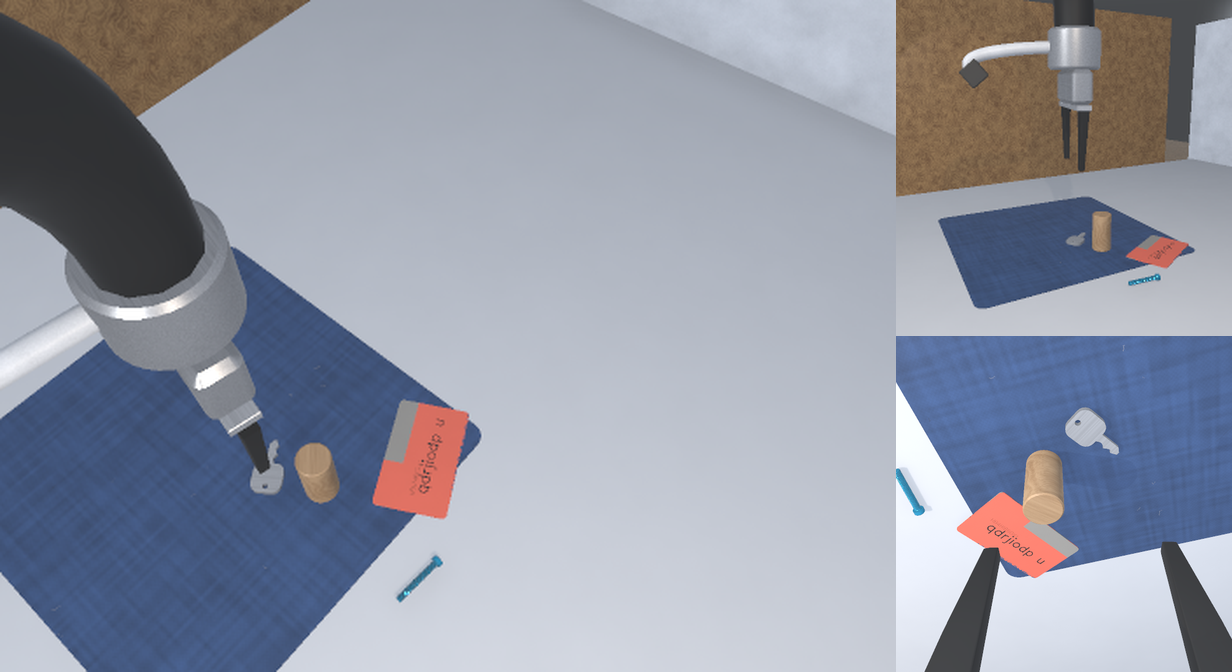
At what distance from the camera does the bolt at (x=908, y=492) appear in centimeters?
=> Approximately 26 cm
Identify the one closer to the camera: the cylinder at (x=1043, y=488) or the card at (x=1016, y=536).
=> The cylinder
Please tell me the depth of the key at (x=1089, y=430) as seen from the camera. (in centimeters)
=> Approximately 24 cm
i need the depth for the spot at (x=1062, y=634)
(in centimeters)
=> Approximately 40 cm
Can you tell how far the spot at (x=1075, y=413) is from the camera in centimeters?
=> Approximately 23 cm
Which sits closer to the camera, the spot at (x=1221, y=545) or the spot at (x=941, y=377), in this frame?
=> The spot at (x=941, y=377)
